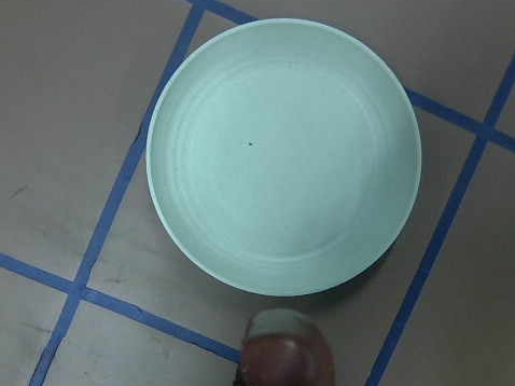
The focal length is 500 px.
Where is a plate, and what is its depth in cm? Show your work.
Pixel: (282, 148)
Opposite edges: (283, 18), (283, 295)
Size in pixels = 295 - 18 = 277 px
Physical size ~ 19.9 cm
Distance = focal length * physical size / size in pixels = 500 * 19.9 / 277 = 35.9 cm
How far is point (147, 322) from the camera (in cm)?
38.6
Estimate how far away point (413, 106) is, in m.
0.38
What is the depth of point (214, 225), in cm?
37.9
